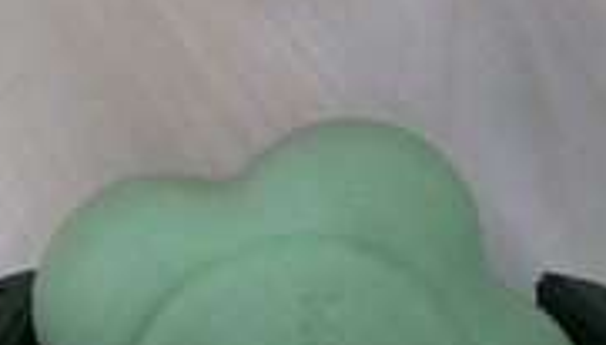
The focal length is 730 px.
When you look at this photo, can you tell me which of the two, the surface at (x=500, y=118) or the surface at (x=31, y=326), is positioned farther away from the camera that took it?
surface at (x=500, y=118)

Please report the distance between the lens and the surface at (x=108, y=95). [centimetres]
15.0

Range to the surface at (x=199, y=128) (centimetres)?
15.1

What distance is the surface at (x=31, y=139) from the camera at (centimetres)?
14.7

